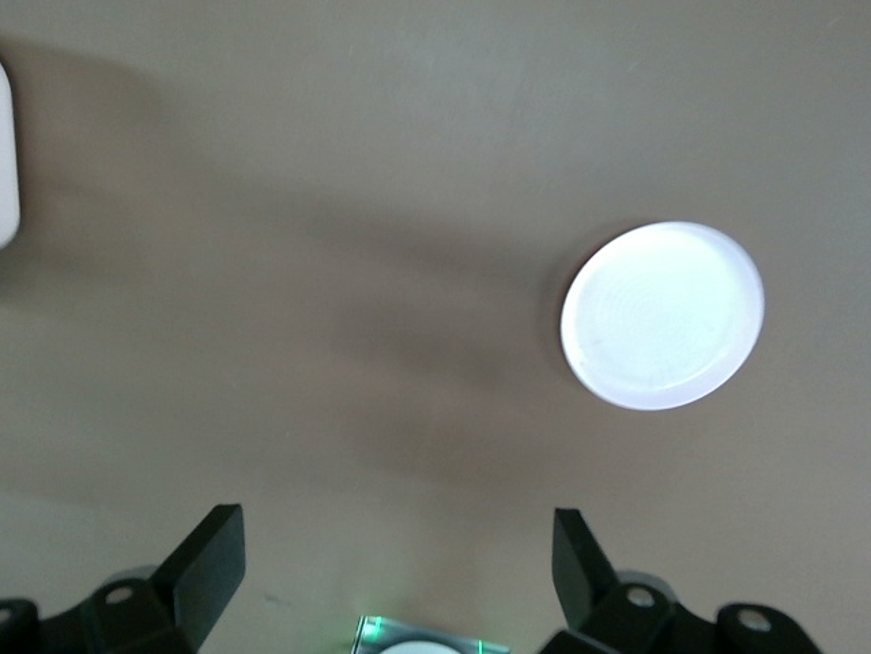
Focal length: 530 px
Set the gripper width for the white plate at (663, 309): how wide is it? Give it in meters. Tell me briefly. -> Somewhere near 0.19 metres.
